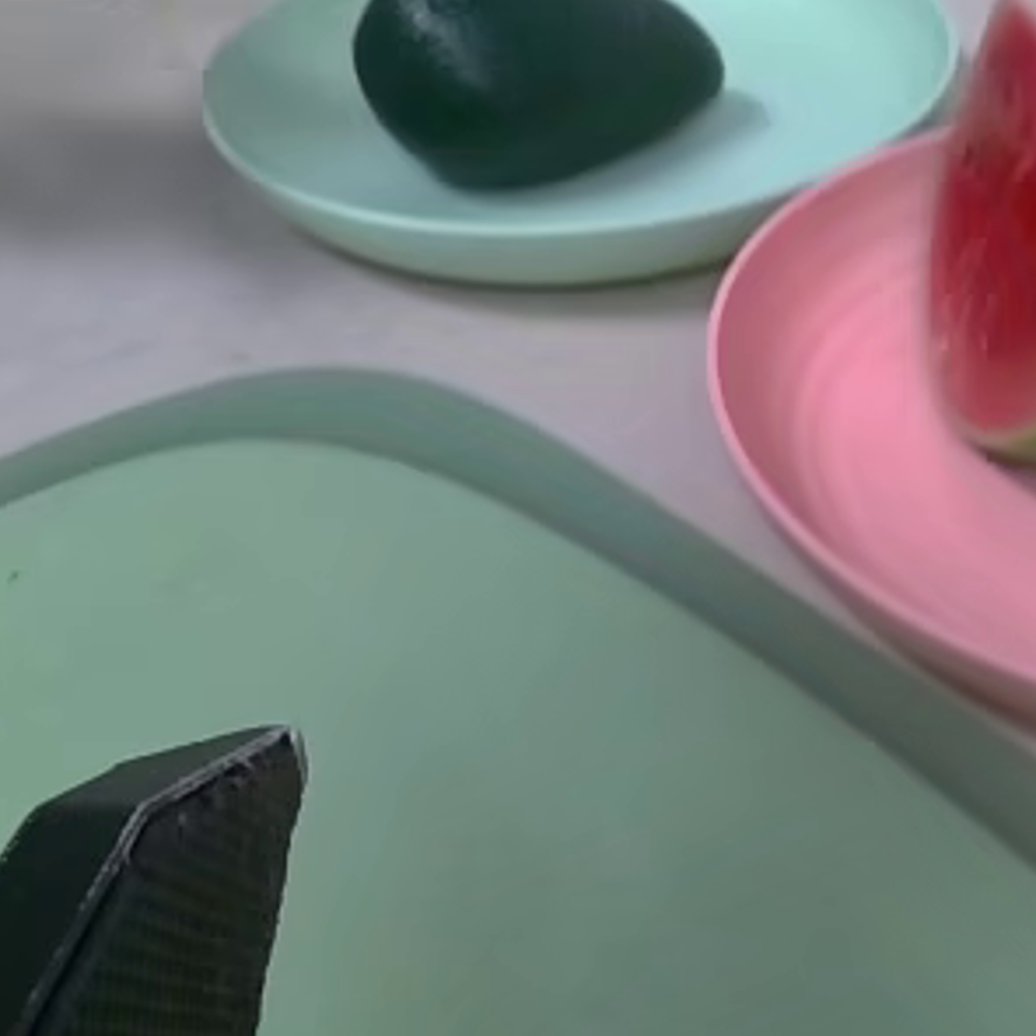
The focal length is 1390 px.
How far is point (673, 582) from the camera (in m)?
0.254
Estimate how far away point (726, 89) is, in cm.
37.8
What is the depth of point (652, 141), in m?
0.354
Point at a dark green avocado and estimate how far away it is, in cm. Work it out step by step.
Pixel: (523, 64)
Opposite edges: (355, 63), (722, 63)
Size in pixels = 722 - 355 = 367 px
Physical size ≈ 9.2 cm
Depth = focal length * physical size / size in pixels = 1390 * 9.2 / 367 = 34.8 cm
